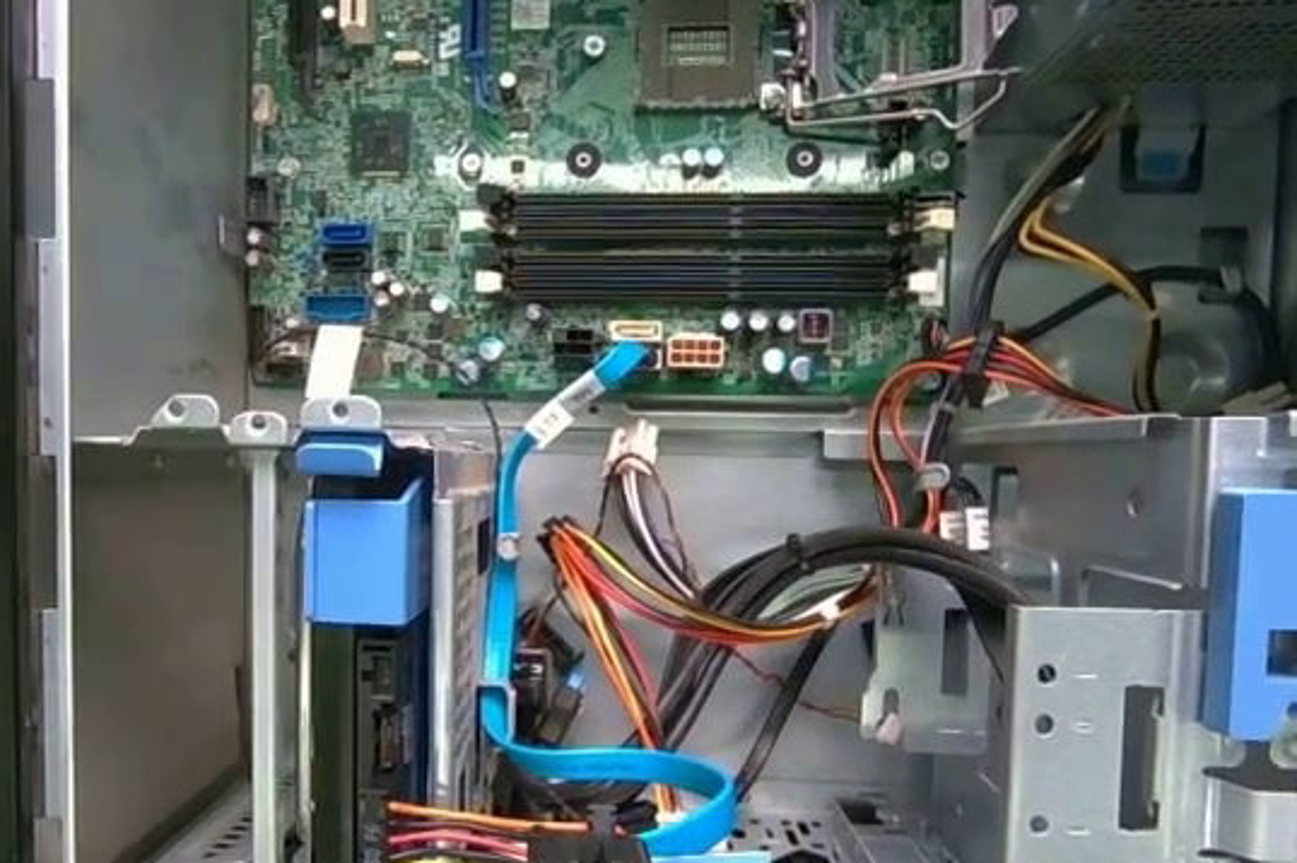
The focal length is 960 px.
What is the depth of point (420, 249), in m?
0.335
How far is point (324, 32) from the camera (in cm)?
33.3
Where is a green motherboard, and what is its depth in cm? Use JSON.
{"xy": [521, 157], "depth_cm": 33.1}
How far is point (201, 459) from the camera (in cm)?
31.6
